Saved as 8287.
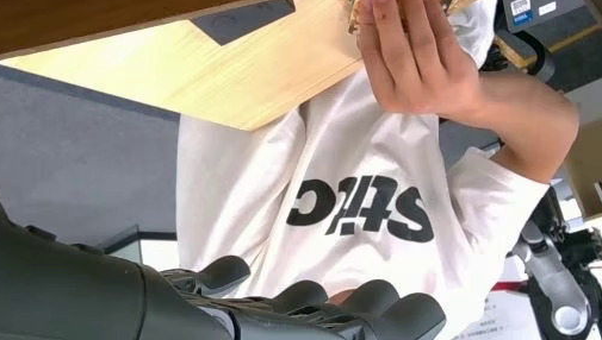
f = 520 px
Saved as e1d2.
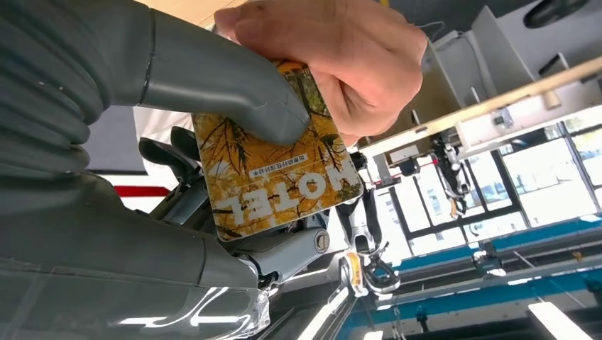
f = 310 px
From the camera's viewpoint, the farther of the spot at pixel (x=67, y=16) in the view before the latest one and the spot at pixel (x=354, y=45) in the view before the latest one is the spot at pixel (x=354, y=45) in the view before the latest one.
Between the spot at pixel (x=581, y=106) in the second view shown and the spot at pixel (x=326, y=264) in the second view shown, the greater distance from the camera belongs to the spot at pixel (x=326, y=264) in the second view shown.
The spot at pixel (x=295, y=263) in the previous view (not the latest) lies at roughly sixty-one centimetres from the camera.
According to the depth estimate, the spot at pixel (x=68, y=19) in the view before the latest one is twenty centimetres from the camera.
